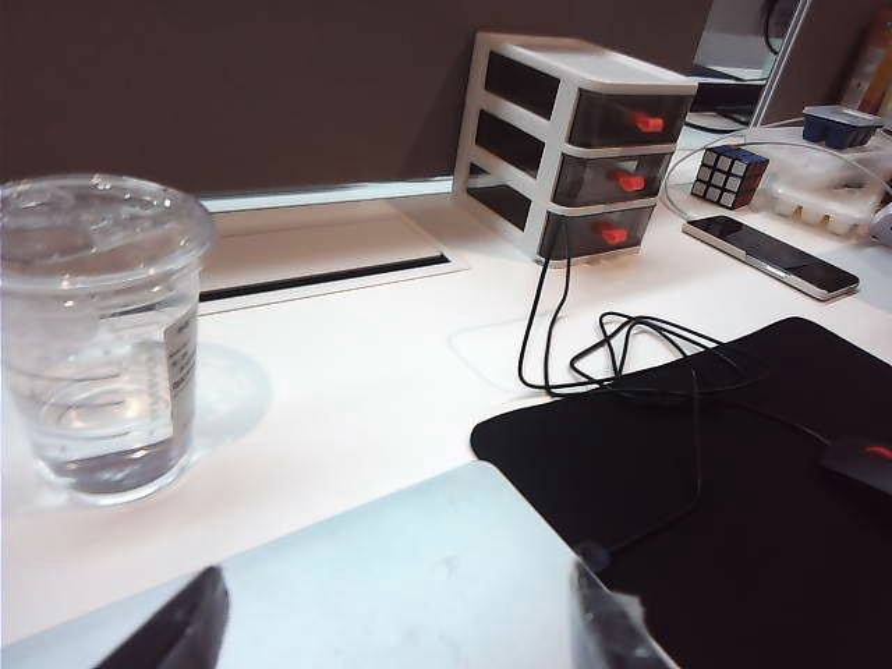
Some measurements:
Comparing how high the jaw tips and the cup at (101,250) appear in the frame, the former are lower.
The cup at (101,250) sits 23.5 centimetres from the camera.
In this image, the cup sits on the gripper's left.
